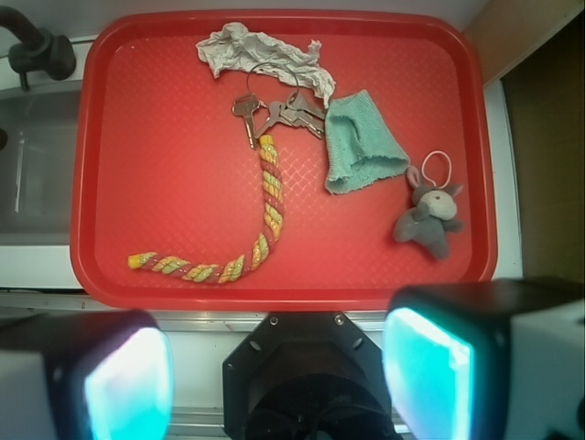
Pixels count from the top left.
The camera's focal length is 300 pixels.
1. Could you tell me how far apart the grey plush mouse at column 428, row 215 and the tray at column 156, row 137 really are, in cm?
26.2
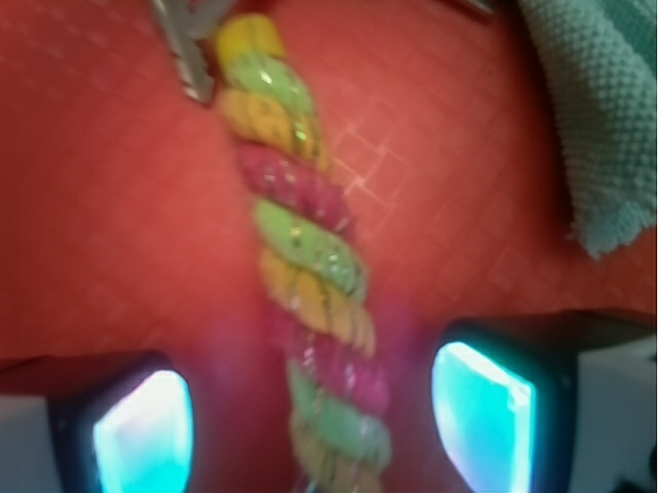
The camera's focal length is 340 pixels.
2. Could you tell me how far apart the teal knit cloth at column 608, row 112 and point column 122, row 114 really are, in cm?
9.4
